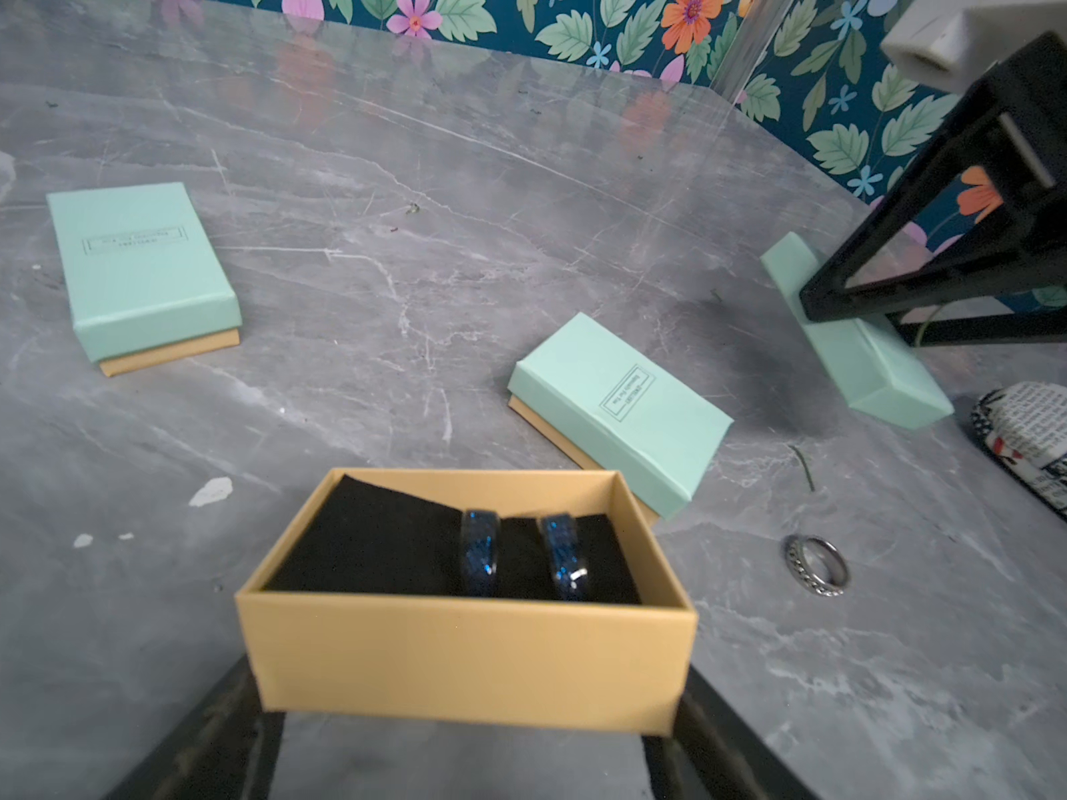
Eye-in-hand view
1. Okay, and how long is the mint-green box near (623,409)?
78 millimeters
2. What's the depth to the mint-green box near (623,409)?
178 millimeters
